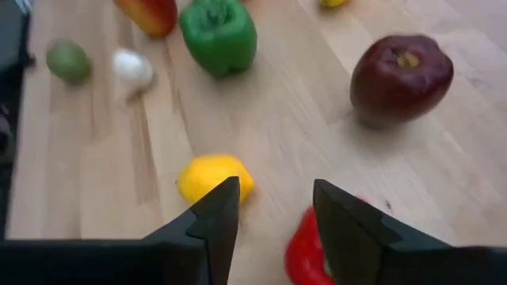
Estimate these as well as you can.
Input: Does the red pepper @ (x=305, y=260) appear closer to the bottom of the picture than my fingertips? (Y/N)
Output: Y
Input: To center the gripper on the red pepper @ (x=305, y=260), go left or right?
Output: right
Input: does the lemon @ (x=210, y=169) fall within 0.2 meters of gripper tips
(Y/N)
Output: Y
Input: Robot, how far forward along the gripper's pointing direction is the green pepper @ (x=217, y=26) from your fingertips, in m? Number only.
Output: 0.176
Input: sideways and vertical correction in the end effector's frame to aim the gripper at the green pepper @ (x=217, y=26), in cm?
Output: left: 4.7, up: 7.5
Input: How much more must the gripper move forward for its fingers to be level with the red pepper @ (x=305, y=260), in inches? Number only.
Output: 0.8
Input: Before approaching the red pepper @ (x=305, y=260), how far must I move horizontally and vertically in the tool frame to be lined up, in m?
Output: right: 0.019, down: 0.061
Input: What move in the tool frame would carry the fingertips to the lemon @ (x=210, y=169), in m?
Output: left: 0.048, down: 0.040, forward: 0.099
